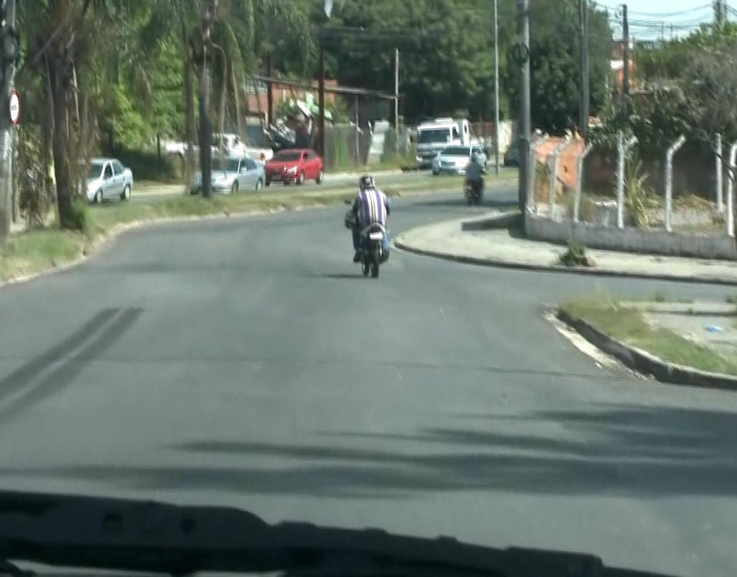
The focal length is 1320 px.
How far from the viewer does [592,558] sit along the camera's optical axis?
11.7 ft

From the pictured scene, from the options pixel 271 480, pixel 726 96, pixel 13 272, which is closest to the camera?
pixel 271 480

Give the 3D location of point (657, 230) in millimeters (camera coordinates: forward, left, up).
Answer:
(26703, -5821, 1178)

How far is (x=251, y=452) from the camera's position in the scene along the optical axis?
872 cm

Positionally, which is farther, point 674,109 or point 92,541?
point 674,109

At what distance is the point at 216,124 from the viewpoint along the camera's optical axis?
38375 mm

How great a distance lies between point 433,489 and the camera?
7.70m

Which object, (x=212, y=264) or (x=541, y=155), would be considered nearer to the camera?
(x=212, y=264)

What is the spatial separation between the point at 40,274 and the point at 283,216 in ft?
58.0

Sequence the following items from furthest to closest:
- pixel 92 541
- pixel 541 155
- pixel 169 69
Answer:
1. pixel 169 69
2. pixel 541 155
3. pixel 92 541

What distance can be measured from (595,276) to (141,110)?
14446 millimetres

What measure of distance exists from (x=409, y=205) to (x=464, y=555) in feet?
135

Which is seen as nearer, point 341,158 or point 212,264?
point 212,264

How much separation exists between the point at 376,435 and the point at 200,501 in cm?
219

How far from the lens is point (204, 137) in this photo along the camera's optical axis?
3956cm

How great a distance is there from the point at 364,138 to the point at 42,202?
5257 centimetres

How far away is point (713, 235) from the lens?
2538 cm

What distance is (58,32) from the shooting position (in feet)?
84.0

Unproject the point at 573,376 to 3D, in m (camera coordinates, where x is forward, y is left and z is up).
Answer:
(12.39, -1.91, -0.83)

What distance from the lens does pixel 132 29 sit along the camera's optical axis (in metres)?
29.8

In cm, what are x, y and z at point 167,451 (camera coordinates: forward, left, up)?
(877, 133, -108)

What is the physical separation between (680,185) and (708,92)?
3.41 meters

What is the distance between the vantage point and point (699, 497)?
25.2 ft
